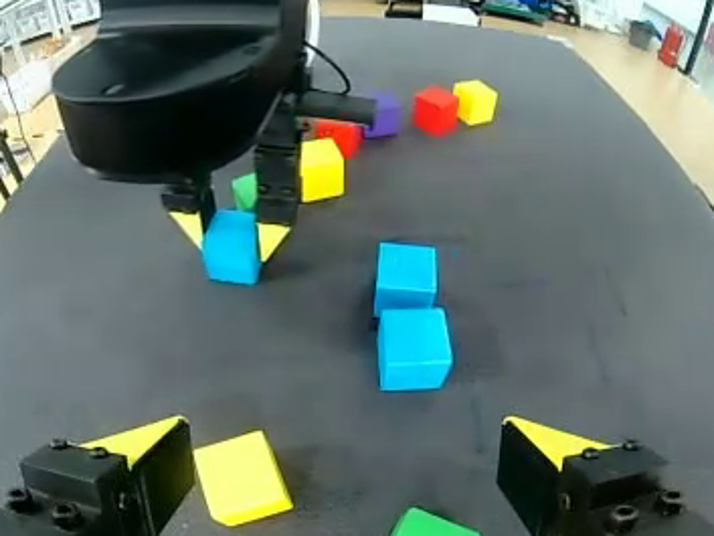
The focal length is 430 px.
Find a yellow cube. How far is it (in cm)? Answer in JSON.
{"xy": [241, 482], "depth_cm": 14.4}
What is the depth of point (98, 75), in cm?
9.3
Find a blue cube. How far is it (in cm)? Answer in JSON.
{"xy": [413, 338], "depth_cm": 19.1}
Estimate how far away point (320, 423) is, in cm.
19.2
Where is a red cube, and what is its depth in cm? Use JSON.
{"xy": [435, 102], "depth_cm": 33.9}
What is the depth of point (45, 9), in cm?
296.4
